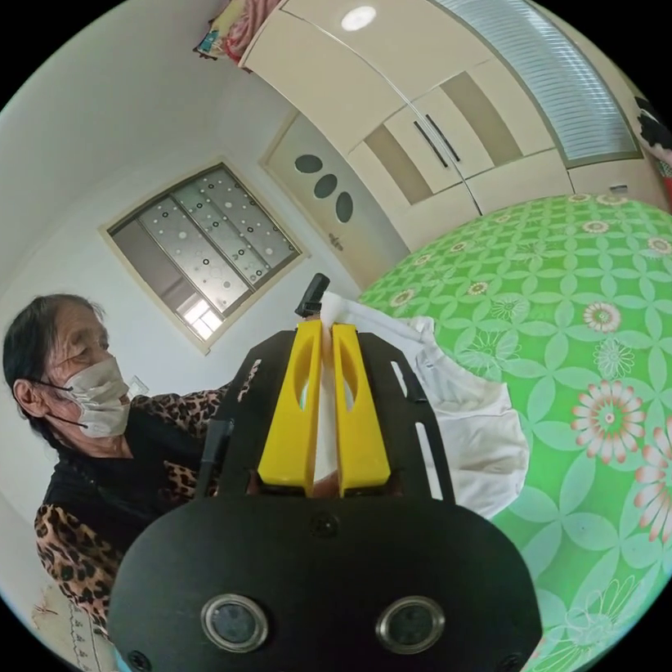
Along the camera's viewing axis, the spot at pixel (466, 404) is 10 inches out.
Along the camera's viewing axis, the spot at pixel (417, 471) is 2 inches out.
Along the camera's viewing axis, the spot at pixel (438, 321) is 16 inches out.
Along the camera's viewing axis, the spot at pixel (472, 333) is 13 inches out.
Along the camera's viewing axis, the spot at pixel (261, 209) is 70 inches out.
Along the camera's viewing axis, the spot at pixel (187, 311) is 58 inches out.
